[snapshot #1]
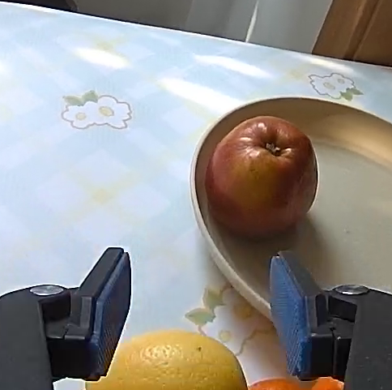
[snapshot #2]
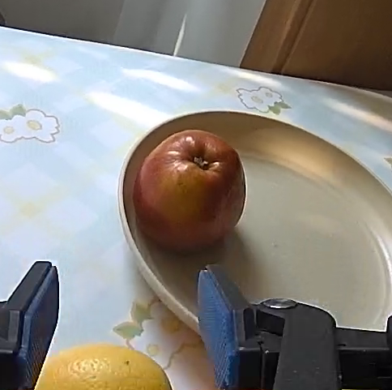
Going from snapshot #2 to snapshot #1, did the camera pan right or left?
Left.
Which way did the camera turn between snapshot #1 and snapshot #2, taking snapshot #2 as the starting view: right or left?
Left.
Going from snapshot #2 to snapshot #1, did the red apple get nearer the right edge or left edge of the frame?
Right edge.
